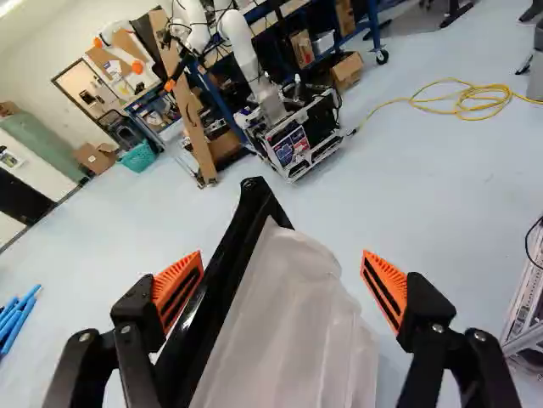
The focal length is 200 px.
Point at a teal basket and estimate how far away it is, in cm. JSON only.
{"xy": [140, 157], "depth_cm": 332.7}
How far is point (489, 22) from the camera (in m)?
1.843
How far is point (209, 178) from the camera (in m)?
2.010
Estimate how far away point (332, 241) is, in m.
1.090
